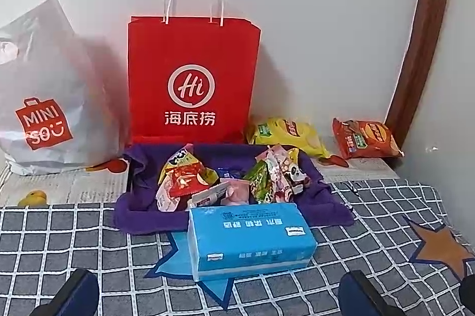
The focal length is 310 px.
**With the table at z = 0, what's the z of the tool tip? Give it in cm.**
around 22.1 cm

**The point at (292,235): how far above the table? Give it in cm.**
around 5.6 cm

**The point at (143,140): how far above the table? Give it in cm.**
around 3.6 cm

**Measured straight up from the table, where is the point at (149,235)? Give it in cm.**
around 0.0 cm

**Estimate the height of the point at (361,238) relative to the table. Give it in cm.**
around 0.0 cm

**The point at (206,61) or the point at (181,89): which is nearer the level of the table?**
the point at (181,89)

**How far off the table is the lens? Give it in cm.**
around 32.6 cm

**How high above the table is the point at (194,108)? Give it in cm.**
around 10.3 cm

